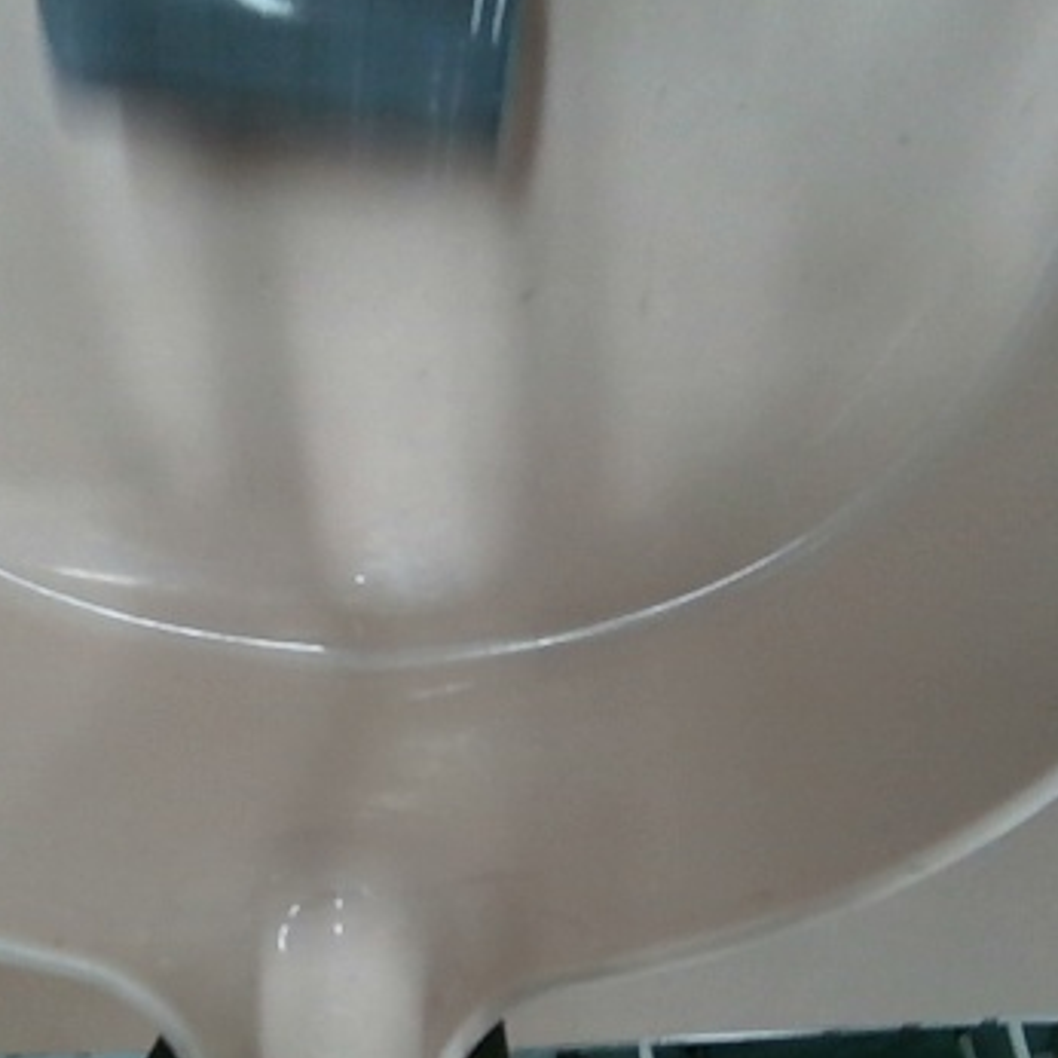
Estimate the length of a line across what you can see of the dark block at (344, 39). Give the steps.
Real span ≈ 6.2 cm
Endpoints: (44, 39), (515, 39)
Span in pixels = 515 - 44 = 471 px
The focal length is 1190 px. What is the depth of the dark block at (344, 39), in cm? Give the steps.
Distance from the camera = focal length × real span / span in pixels = 1190 × 6.2 / 471 = 15.7 cm
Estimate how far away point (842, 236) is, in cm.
16.5
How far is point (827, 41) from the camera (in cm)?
15.4
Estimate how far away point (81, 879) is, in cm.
15.3
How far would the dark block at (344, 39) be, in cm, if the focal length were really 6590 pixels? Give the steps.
Distance from the camera = focal length × real span / span in pixels = 6590 × 6.2 / 471 = 86.7 cm
